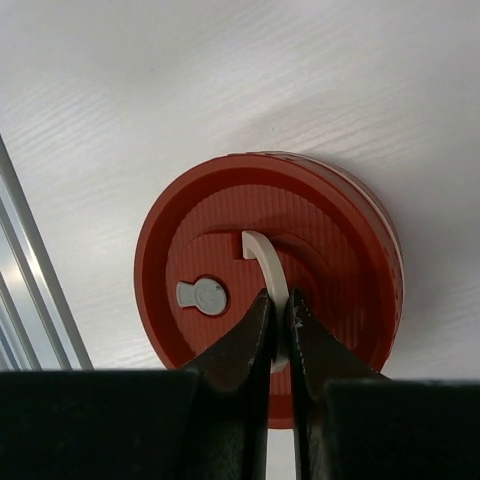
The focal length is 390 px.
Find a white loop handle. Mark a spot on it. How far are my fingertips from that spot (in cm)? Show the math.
Where the fingertips would meet: at (281, 296), depth ≈ 14.9 cm
White loop handle: at (256, 245), depth ≈ 14.4 cm
Forward = object depth - fingertip depth = 14.4 - 14.9 = -0.5 cm
Right of the fingertips ≈ -0.9 cm
Down from the fingertips ≈ -1.9 cm
Distance = √(forward² + right² + down²) = √((-0.5)² + (-0.9)² + (-1.9)²) = 2.2 cm
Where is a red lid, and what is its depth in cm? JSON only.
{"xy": [329, 230], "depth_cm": 14.5}
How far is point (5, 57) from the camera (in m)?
0.249
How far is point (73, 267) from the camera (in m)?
0.266
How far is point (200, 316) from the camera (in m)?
0.167
